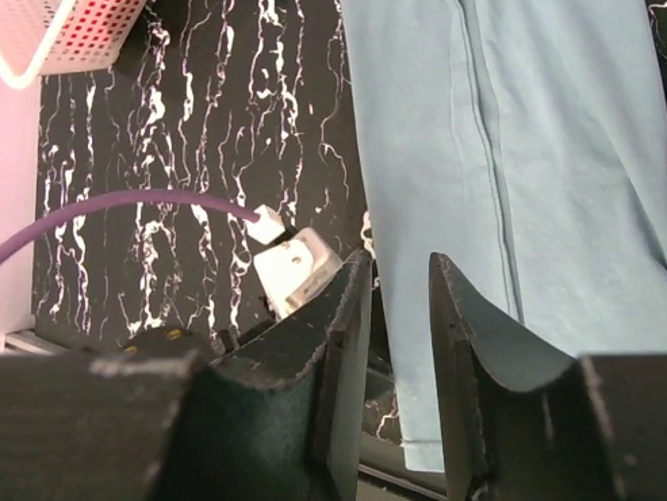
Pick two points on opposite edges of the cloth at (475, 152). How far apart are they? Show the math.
Physical span ≈ 23.9 cm
Opposite edges: (363, 170), (666, 124)
Span in the image = √((666 - 363)² + (170 - 124)²) = 306 px
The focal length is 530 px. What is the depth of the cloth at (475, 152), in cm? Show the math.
Depth = focal length · physical span / span in the image = 530 · 23.9 / 306 = 41.4 cm
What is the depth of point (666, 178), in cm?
35.4
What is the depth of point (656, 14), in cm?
36.6
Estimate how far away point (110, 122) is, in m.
0.642
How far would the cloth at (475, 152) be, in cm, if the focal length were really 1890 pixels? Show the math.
Depth = focal length · physical span / span in the image = 1890 · 23.9 / 306 = 147.6 cm
